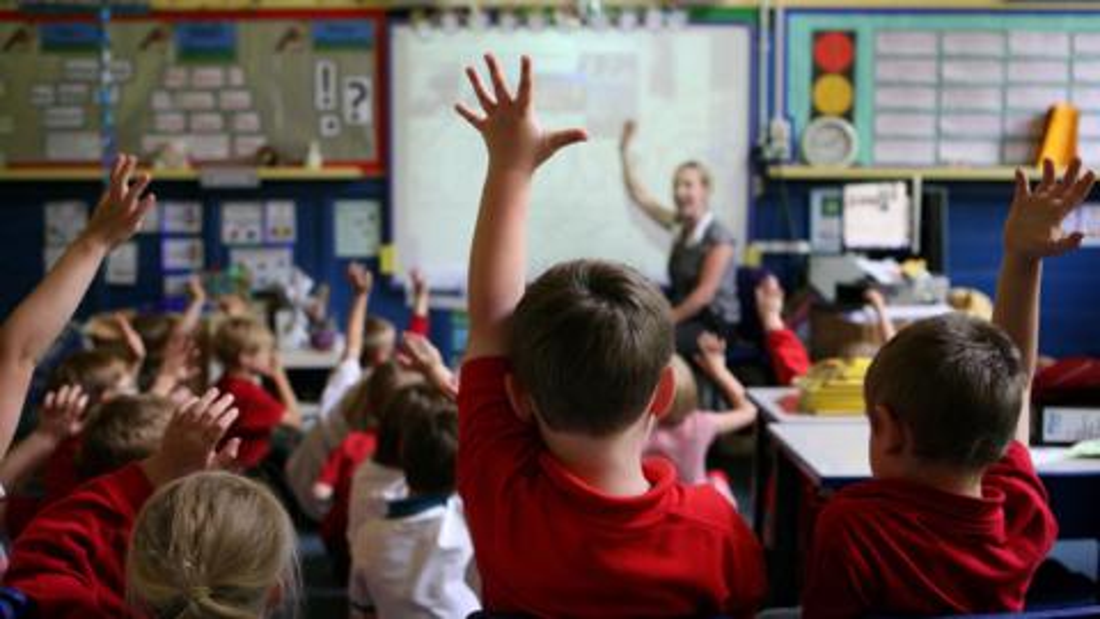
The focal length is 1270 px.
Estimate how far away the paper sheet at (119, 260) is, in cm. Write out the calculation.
Edge pixels: (128, 241), (128, 285)
Physical span: about 21.6 cm
Span in the image = 285 - 241 = 44 px
Distance = focal length * physical span / span in the image = 1270 * 21.6 / 44 = 623.5 cm
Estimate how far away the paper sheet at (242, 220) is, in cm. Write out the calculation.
Edge pixels: (241, 201), (241, 245)
Physical span: about 21.1 cm
Span in the image = 245 - 201 = 44 px
Distance = focal length * physical span / span in the image = 1270 * 21.1 / 44 = 609.0 cm
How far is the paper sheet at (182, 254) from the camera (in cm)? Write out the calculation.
Edge pixels: (160, 254), (204, 254)
Physical span: about 20.9 cm
Span in the image = 204 - 160 = 44 px
Distance = focal length * physical span / span in the image = 1270 * 20.9 / 44 = 603.2 cm
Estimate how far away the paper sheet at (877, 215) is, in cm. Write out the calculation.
Edge pixels: (842, 215), (911, 215)
Physical span: about 29.3 cm
Span in the image = 911 - 842 = 69 px
Distance = focal length * physical span / span in the image = 1270 * 29.3 / 69 = 539.3 cm
